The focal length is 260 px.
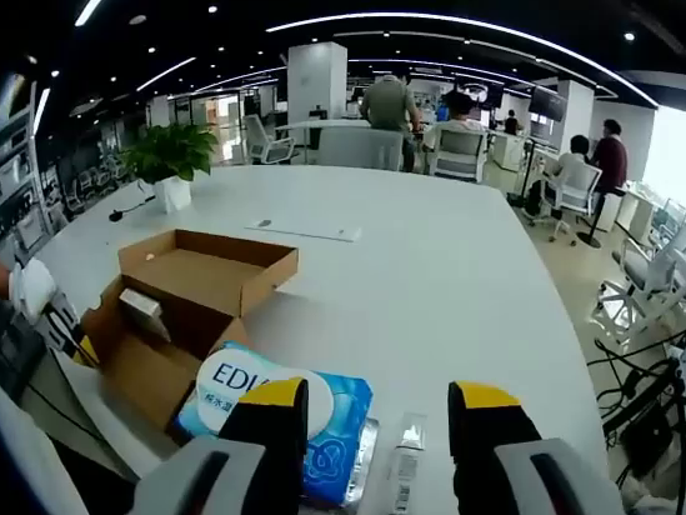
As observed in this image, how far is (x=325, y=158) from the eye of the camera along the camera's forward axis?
4.604ft

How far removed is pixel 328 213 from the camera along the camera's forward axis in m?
0.714

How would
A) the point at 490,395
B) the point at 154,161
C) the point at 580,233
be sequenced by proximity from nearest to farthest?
the point at 490,395, the point at 154,161, the point at 580,233

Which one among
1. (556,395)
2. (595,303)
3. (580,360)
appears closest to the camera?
(556,395)

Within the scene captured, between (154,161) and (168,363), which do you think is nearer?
(168,363)

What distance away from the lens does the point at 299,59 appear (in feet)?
14.384

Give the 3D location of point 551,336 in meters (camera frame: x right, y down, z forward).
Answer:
(0.342, 0.131, 0.322)

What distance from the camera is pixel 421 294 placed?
431 millimetres

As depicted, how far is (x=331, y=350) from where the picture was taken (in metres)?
0.343

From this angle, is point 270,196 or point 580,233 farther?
point 580,233

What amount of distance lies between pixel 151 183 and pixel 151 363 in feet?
2.242

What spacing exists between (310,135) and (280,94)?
186.4 cm

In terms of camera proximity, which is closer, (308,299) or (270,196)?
(308,299)

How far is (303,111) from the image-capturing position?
4.992 m

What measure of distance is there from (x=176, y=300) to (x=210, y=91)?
749.9 centimetres

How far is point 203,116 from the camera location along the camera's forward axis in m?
5.400

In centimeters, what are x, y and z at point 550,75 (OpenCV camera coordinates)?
(443.1, -417.9, 340.9)

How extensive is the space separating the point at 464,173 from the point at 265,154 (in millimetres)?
1997

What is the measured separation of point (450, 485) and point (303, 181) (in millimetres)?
979

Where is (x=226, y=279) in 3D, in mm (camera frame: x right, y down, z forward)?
(-174, 31, 368)

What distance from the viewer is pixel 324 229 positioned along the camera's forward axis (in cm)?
63.4

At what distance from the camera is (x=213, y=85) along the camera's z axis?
535.6 cm

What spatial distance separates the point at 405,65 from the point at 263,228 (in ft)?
21.350
